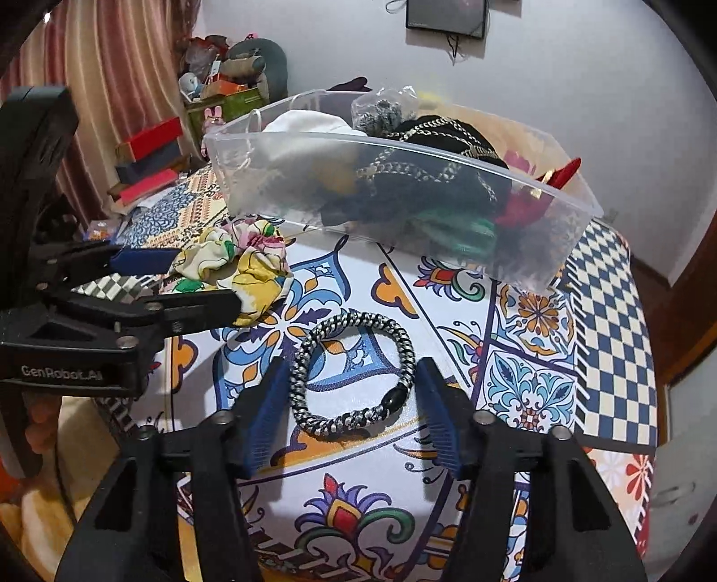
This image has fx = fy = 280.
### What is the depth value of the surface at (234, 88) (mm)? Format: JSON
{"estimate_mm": 1151}

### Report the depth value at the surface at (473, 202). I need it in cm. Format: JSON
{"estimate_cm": 12.7}

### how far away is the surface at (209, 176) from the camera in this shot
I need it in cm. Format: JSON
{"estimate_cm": 28.4}

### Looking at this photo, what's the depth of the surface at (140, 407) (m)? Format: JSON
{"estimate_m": 0.113}

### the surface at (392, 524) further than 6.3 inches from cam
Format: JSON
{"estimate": false}

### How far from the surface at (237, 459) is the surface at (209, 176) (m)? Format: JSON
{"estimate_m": 0.327}

